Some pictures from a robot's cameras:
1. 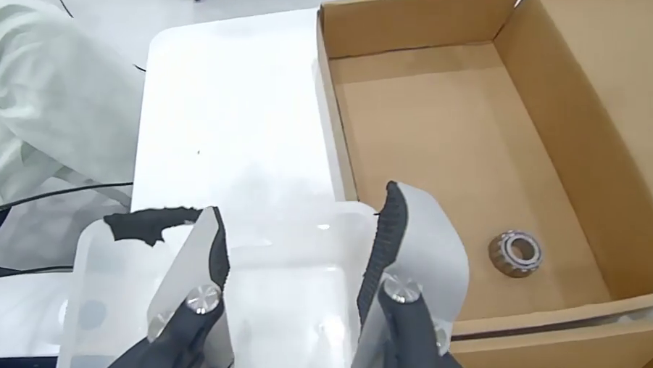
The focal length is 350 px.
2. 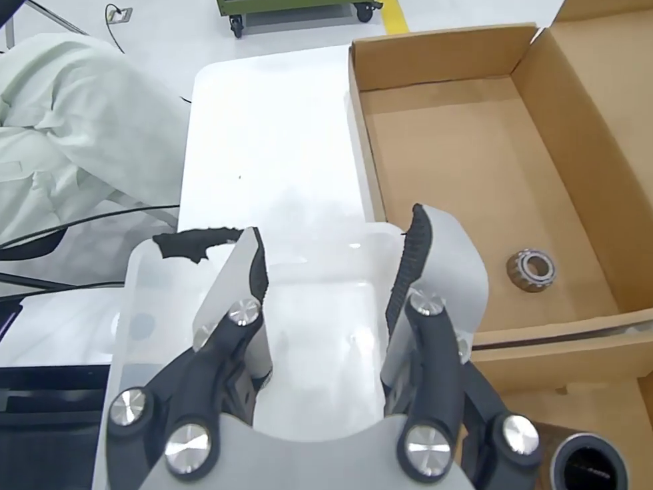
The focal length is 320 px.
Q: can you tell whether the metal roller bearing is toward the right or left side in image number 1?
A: right
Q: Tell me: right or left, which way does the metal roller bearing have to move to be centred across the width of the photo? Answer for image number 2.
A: left
